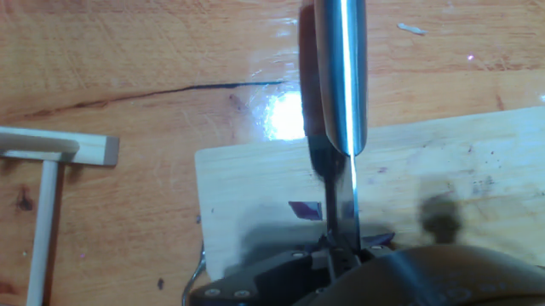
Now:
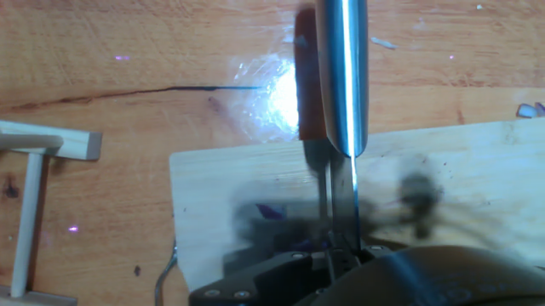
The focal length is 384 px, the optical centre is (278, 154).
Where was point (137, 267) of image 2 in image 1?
[160, 280]
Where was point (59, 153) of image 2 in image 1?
[75, 159]
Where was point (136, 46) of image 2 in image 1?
[152, 45]
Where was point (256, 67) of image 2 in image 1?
[279, 61]
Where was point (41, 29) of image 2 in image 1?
[54, 33]
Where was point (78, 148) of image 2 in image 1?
[95, 153]
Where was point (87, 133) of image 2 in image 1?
[104, 137]
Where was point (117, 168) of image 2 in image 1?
[135, 174]
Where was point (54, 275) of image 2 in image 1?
[71, 293]
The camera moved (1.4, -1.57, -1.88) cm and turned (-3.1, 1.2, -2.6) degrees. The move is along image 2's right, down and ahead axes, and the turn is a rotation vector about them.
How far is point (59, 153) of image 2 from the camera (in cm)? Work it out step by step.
Match in image 1: (75, 159)
Lens distortion: small
Without the rotation = (75, 159) rotated by (3.1, -1.2, 2.6) degrees = (65, 129)
Disparity in y = 129 - 153 = -24 px
Pixels from centre = 129 - 154 = -25 px
Depth = (focal length * move down - pixels from centre * move ahead) / disparity = (384 * (-1.57) - (-25) * (-1.88)) / (-24) = (-602.88 - 47) / (-24) = -649.88 / (-24) = 27.1 cm
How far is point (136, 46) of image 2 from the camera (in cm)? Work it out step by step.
Match in image 1: (152, 45)
Lens distortion: small
Without the rotation = (152, 45) rotated by (3.1, -1.2, 2.6) degrees = (146, 15)
Disparity in y = 15 - 46 = -31 px
Pixels from centre = 15 - 154 = -139 px
Depth = (focal length * move down - pixels from centre * move ahead) / disparity = (384 * (-1.57) - (-139) * (-1.88)) / (-31) = (-602.88 - 261.32) / (-31) = -864.2 / (-31) = 27.9 cm
